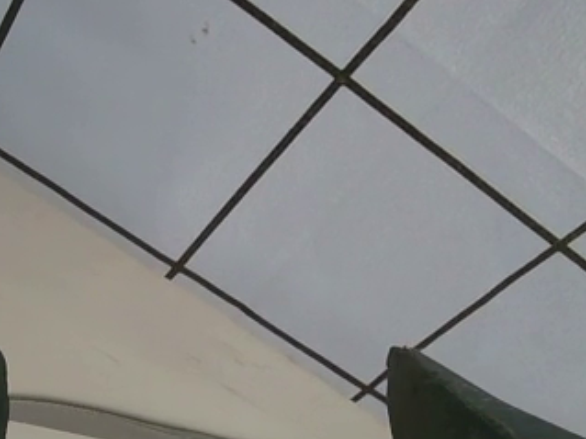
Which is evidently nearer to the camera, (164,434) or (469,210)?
(469,210)

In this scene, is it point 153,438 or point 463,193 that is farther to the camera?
point 153,438

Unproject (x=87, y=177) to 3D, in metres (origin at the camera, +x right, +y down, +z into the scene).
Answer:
(-0.065, -0.013, 0.222)

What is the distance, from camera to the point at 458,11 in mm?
186

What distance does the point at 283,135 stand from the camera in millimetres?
208

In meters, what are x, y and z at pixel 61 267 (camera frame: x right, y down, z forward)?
(-0.081, 0.017, 0.243)

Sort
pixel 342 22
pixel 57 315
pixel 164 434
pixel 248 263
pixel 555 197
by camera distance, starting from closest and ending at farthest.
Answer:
pixel 342 22 → pixel 555 197 → pixel 248 263 → pixel 57 315 → pixel 164 434

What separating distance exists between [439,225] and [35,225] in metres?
0.13

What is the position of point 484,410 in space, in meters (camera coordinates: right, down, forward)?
(0.028, 0.028, 0.108)

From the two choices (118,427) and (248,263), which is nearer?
(248,263)

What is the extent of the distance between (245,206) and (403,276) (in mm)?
55

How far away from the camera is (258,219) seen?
22.5 centimetres

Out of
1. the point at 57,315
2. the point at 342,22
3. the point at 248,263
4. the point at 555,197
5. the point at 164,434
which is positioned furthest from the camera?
the point at 164,434

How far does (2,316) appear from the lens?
25.9 cm

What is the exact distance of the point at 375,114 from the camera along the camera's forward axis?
0.20 m

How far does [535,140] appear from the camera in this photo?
20.3cm

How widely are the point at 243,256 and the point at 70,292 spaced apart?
6.7 cm

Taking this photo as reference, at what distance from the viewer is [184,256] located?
23.5 centimetres

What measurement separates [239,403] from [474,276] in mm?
102

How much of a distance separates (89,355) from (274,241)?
93 mm

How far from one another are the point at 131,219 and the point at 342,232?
2.66 inches

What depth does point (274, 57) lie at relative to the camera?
19.6cm

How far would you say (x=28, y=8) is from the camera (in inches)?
7.61
